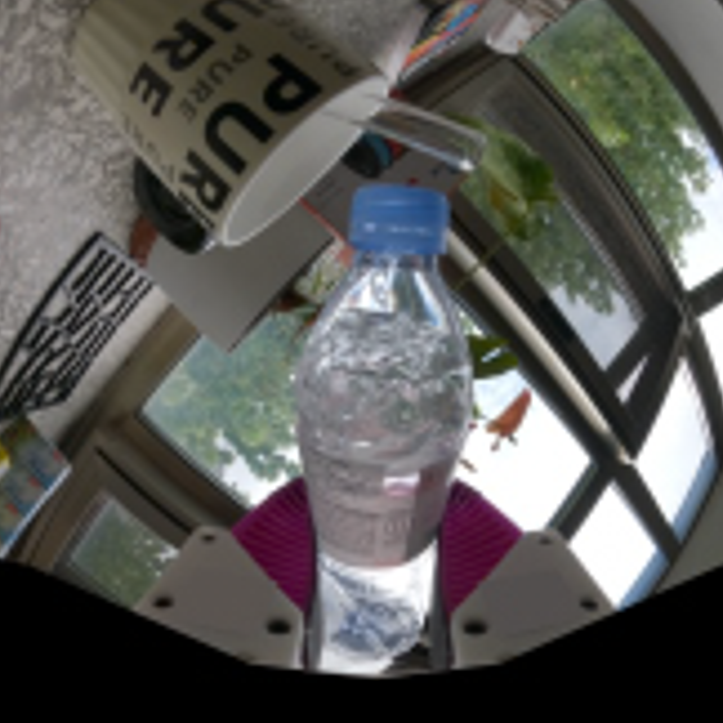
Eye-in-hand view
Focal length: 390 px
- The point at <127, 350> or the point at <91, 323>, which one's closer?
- The point at <91, 323>
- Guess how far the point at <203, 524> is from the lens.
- Roughly 0.623 metres
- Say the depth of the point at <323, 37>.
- Roughly 0.090 metres
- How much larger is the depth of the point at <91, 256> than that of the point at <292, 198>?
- Roughly 0.092 metres
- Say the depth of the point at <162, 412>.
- Roughly 0.708 metres
